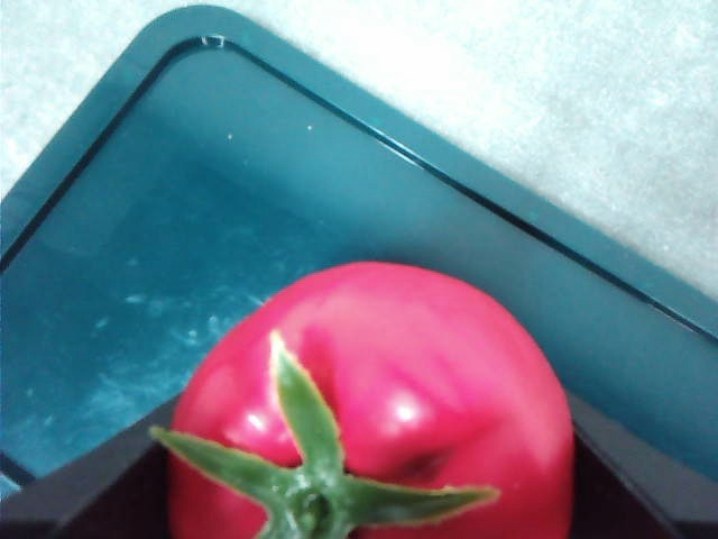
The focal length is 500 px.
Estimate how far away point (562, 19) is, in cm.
16.6
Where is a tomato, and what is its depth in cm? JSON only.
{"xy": [440, 390], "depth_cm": 8.0}
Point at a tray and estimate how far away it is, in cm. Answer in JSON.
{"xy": [222, 168], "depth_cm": 15.3}
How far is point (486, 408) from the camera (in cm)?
8.2
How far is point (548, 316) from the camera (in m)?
0.145
